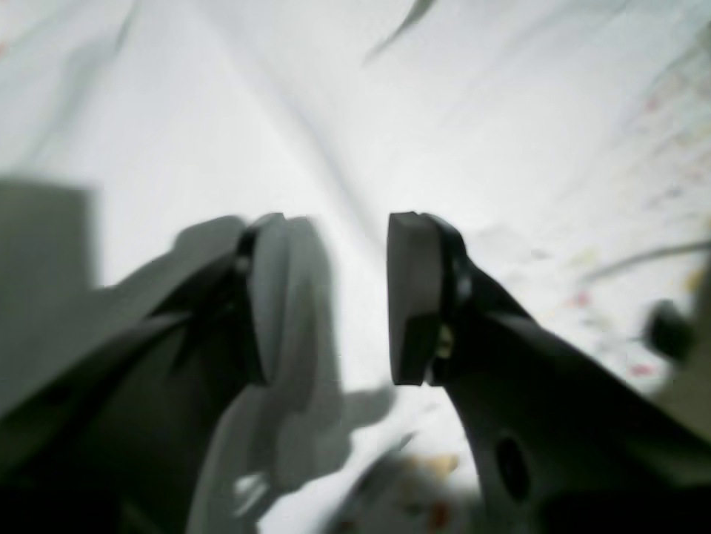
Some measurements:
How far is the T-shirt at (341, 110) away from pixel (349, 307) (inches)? 3.5 inches
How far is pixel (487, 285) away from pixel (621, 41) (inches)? 10.4 inches
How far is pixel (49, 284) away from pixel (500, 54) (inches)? 9.3 inches
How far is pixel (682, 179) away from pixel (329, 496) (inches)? 11.5 inches
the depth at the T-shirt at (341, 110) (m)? 0.183 metres
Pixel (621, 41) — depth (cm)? 25.7 centimetres
